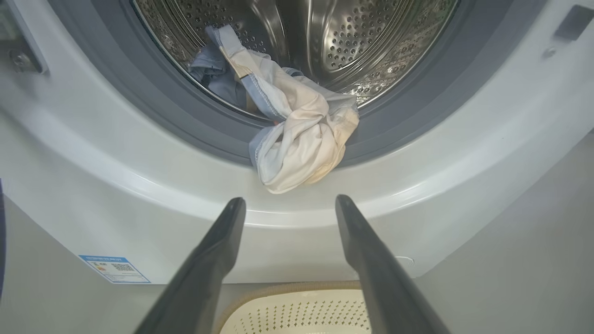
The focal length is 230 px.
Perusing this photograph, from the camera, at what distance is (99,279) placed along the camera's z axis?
15.53 inches

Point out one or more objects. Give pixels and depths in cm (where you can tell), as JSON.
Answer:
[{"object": "blue sticker", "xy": [113, 269], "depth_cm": 34.0}, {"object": "steel drum", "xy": [348, 37]}]

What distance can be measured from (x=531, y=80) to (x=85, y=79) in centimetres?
33.5

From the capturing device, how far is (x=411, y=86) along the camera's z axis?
0.213 m

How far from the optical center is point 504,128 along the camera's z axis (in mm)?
200

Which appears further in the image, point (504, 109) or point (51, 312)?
point (51, 312)

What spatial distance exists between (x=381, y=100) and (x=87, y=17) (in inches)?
9.58

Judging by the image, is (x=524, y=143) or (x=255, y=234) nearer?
(x=524, y=143)

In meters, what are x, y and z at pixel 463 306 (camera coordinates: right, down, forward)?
(0.307, 0.265, 0.404)

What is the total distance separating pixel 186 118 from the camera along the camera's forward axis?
0.658 ft

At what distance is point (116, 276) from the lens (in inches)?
14.26

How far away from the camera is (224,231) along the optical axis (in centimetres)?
8.3

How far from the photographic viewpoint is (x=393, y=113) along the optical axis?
21.1cm

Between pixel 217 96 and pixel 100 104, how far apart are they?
112 millimetres

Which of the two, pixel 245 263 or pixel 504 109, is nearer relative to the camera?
pixel 504 109

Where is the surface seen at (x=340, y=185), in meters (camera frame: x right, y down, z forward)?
(0.048, 0.026, 0.249)

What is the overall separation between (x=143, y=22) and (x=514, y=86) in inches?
12.43

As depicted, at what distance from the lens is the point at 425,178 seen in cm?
24.1
